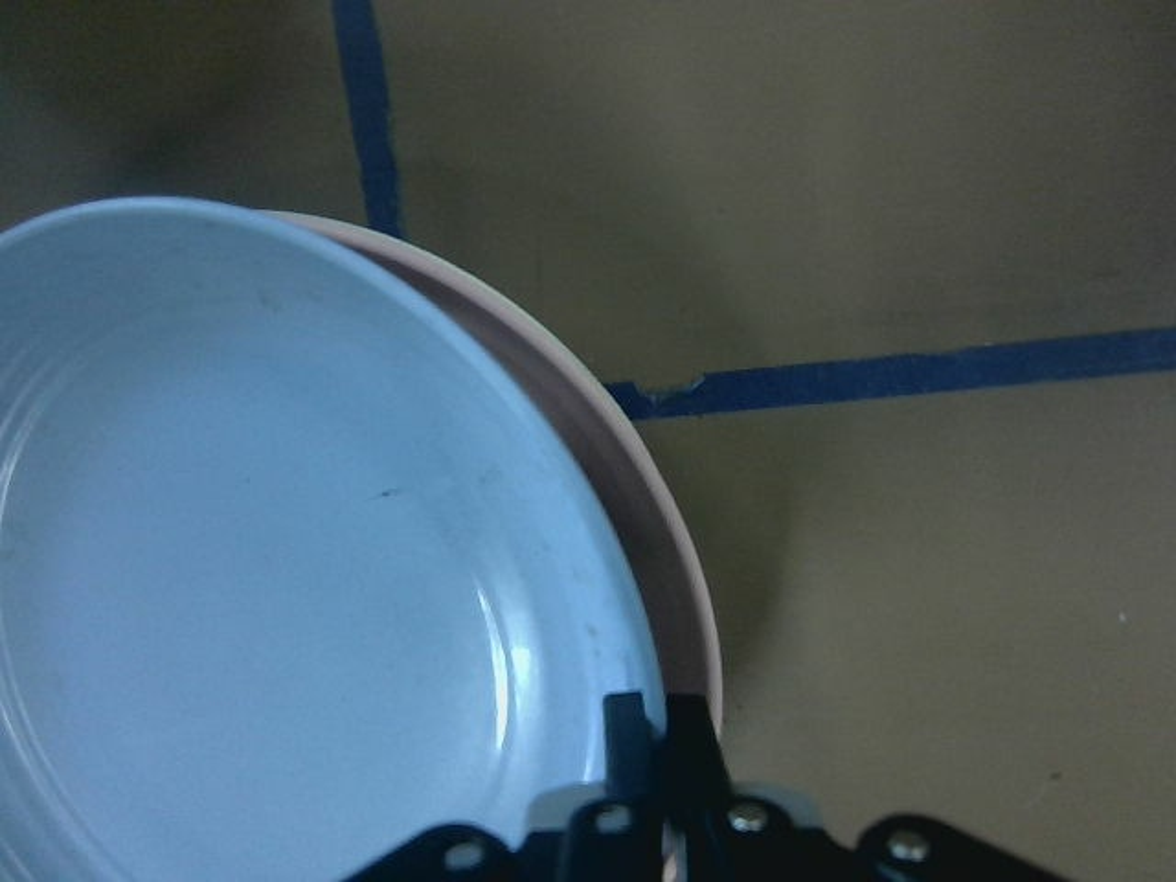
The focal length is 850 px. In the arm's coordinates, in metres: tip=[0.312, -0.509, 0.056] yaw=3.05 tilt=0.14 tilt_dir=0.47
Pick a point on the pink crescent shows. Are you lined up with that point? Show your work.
Pink crescent shows: at (649, 498)
Where the gripper would land: (662, 653)
Error right in the picture ≈ -0.003 m
Error up in the picture ≈ 0.037 m
Picture right, in the arm's axes = (cos(yaw), sin(yaw)) = (cos(3.05), sin(3.05)) = (-0.996, 0.091)
Picture up, in the arm's axes = (-sin(yaw), cos(yaw)) = (-0.091, -0.996)
Move = error right · picture right + error up · picture up = -0.003 · (-0.996, 0.091) + 0.037 · (-0.091, -0.996) = (0.000, -0.037) m
Goal = tip + move = (0.312, -0.509) + (0.000, -0.037) = (0.312, -0.546) m
Length of the move = √(0.000² + (-0.037)²) = 0.037 m
Lined up (within 0.02 m)? 0.037 ≥ 0.02, so no
